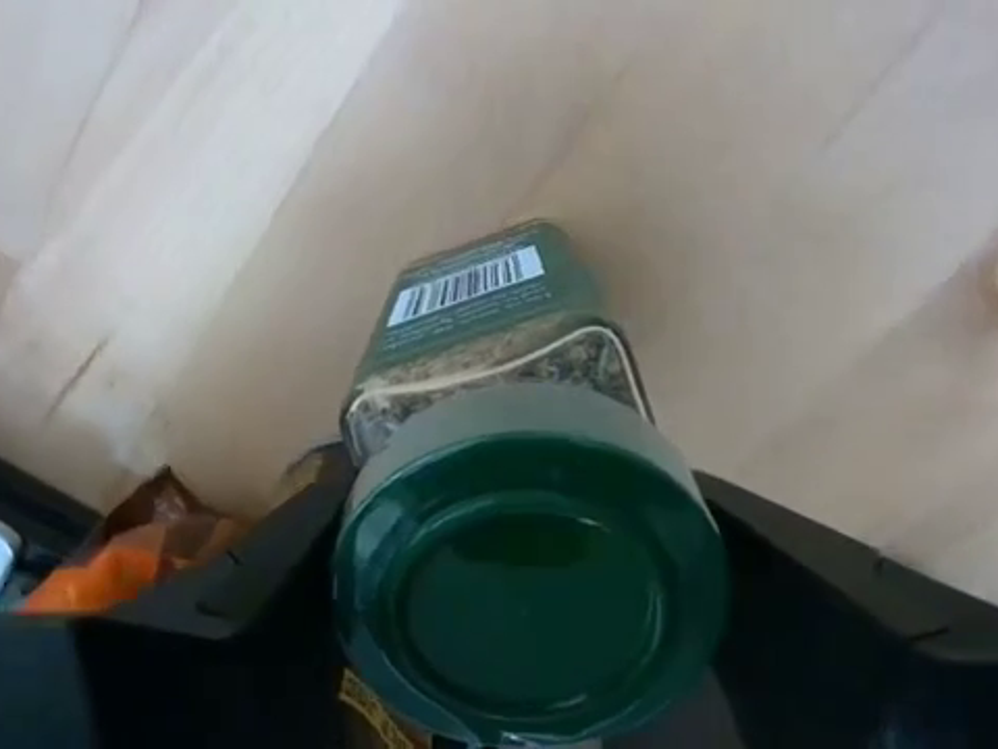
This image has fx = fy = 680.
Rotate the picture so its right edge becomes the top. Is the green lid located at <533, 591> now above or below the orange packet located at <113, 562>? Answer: Above.
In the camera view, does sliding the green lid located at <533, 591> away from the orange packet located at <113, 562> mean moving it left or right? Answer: Right.
